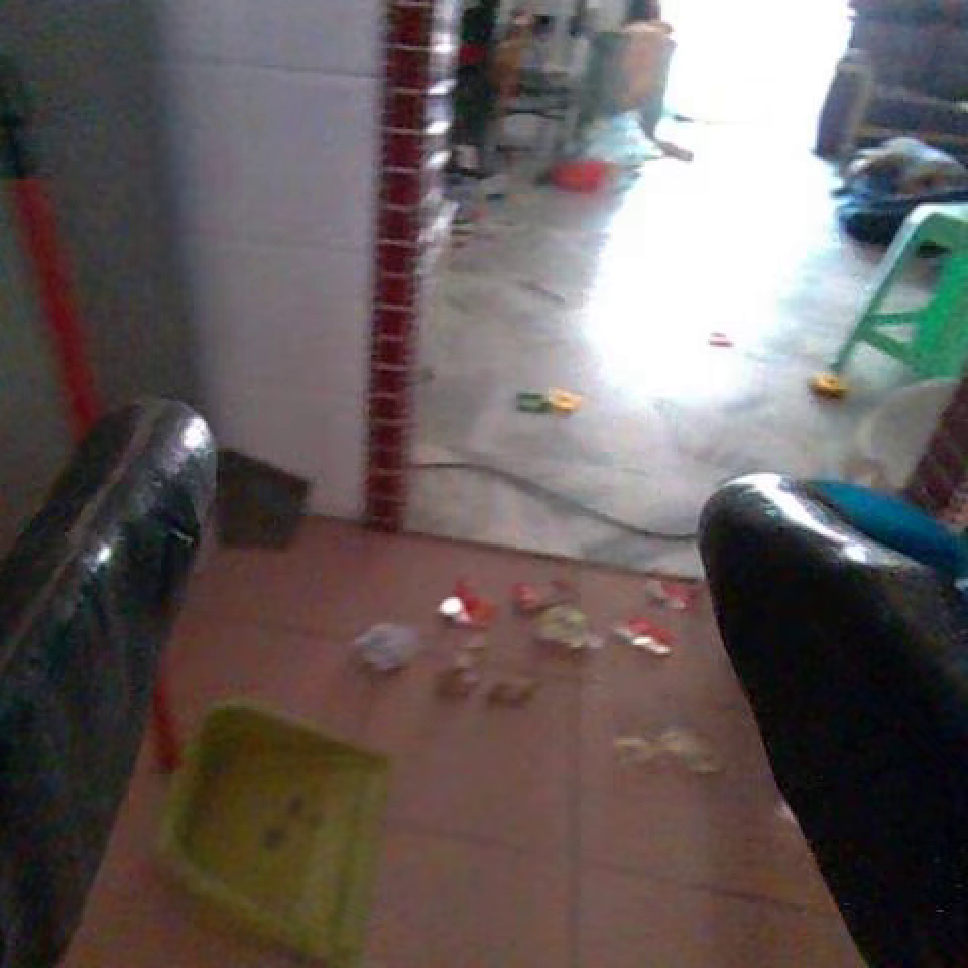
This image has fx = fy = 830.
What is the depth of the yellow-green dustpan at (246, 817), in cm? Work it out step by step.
Actual span ~ 23.7 cm
Opposite edges: (171, 790), (373, 865)
Span in pixels = sqrt((373 - 171)**2 + (865 - 790)**2) = 215 px
Depth = focal length * actual span / span in pixels = 830 * 23.7 / 215 = 91.5 cm
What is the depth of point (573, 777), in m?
1.008
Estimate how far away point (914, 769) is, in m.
0.064
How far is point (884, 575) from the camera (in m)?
0.073
